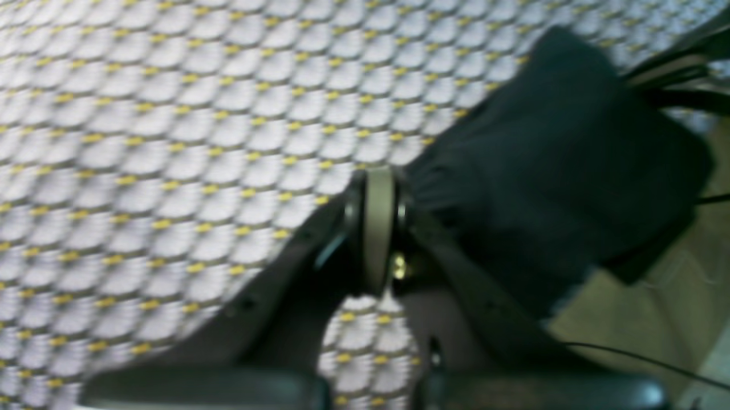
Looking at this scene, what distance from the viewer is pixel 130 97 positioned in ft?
0.745

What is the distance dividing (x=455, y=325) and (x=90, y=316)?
0.250 m

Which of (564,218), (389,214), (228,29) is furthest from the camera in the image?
(228,29)

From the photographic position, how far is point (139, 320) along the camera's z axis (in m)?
0.206

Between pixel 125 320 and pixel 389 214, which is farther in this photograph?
pixel 125 320

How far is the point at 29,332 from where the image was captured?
0.197 meters

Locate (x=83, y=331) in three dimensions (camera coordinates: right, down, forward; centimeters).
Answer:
(-19.0, 8.1, 20.1)

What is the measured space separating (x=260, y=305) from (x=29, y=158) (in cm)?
26.9

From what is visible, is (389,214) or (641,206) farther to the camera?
(641,206)

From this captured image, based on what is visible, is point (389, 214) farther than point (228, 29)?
No

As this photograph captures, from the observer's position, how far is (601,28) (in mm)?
269

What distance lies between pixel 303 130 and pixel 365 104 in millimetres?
52

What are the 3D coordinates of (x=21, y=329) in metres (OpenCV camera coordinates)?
(-0.229, 0.080, 0.197)

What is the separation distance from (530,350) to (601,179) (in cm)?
19.5

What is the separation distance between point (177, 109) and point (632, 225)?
0.327 m

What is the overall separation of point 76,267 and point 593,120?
1.172 feet

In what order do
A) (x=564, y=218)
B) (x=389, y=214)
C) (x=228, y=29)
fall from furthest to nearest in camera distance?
(x=228, y=29)
(x=564, y=218)
(x=389, y=214)

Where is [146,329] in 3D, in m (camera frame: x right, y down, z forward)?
(-0.150, 0.082, 0.206)

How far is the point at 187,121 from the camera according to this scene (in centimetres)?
23.0

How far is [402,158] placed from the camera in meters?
0.240

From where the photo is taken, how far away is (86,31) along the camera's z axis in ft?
0.756

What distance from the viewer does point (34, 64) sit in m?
0.222

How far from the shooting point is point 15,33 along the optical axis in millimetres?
224
